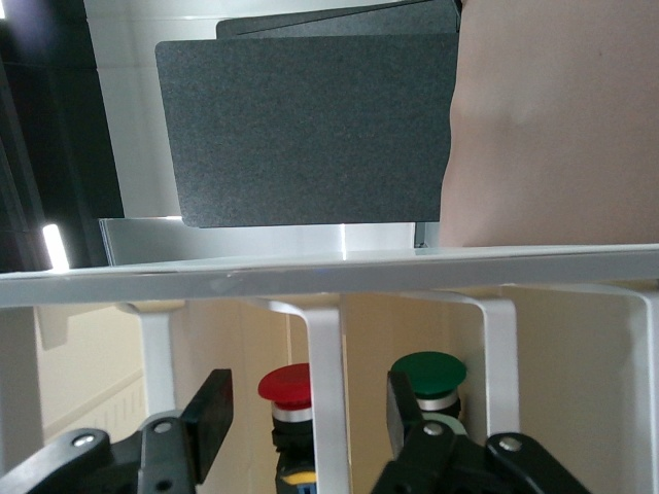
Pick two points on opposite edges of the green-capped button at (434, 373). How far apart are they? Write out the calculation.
Physical size ≈ 2.8 cm
Endpoints: (414, 353), (451, 391)
Apparent size = √((451 - 414)² + (391 - 353)²) = 53 px
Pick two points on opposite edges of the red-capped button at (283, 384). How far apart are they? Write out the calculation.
Physical size ≈ 2.1 cm
Endpoints: (283, 368), (285, 409)
Apparent size = √((285 - 283)² + (409 - 368)²) = 41 px
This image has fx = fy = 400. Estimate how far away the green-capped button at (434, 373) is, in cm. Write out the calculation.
Distance = focal length · physical size / apparent size = 400 · 2.8 / 53 = 21.1 cm
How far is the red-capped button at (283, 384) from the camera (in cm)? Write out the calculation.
Distance = focal length · physical size / apparent size = 400 · 2.1 / 41 = 20.5 cm
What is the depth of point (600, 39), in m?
0.227
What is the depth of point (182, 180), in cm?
266.0
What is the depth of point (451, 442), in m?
0.108
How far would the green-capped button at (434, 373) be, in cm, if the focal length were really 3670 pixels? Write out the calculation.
Distance = focal length · physical size / apparent size = 3670 · 2.8 / 53 = 193.9 cm
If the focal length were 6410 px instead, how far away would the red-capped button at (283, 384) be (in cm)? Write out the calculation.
Distance = focal length · physical size / apparent size = 6410 · 2.1 / 41 = 328.3 cm
